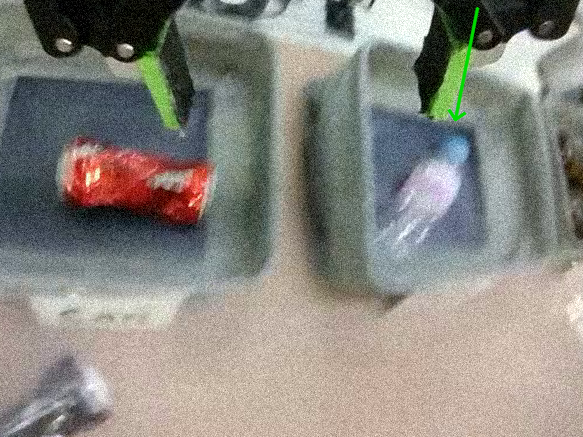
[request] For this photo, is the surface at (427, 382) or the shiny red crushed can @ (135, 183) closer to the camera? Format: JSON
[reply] {"answer": "shiny red crushed can @ (135, 183)"}
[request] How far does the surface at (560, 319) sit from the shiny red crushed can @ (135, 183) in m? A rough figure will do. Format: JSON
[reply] {"answer_m": 0.63}
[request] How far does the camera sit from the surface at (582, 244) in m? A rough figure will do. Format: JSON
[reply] {"answer_m": 0.50}
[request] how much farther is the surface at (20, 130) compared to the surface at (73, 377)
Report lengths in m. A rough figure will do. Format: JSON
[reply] {"answer_m": 0.06}
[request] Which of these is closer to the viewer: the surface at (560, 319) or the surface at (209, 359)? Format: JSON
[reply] {"answer": "surface at (209, 359)"}
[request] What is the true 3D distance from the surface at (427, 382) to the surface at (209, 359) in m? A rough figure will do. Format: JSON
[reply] {"answer_m": 0.25}
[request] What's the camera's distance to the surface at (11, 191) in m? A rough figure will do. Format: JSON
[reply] {"answer_m": 0.31}
